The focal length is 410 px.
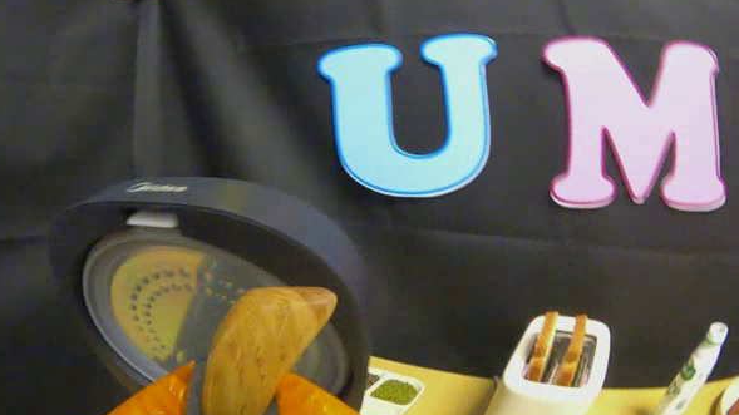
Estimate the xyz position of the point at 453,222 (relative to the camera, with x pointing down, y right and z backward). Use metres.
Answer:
(0.031, 0.152, -0.710)

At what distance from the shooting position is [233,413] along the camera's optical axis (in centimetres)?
9.4

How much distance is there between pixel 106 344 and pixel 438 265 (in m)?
0.581

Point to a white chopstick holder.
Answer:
(540, 413)

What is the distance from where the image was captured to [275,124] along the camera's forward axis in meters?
0.762

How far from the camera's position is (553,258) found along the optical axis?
25.98 inches

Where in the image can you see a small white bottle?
(683, 383)

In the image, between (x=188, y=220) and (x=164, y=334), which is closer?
(x=188, y=220)

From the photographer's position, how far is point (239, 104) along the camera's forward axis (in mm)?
750

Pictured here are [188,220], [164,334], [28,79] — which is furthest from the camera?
[28,79]

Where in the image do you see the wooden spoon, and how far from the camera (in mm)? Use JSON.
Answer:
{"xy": [252, 376], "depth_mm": 97}

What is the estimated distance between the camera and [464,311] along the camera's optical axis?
0.720 meters

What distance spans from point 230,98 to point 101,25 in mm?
400

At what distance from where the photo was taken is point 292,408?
0.106 metres

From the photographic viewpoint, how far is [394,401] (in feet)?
1.826

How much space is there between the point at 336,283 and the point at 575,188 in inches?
23.75

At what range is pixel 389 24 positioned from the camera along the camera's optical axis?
686 mm

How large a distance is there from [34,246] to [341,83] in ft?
2.825

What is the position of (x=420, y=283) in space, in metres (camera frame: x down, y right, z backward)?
(0.159, 0.102, -0.739)

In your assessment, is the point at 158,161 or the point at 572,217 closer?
the point at 572,217
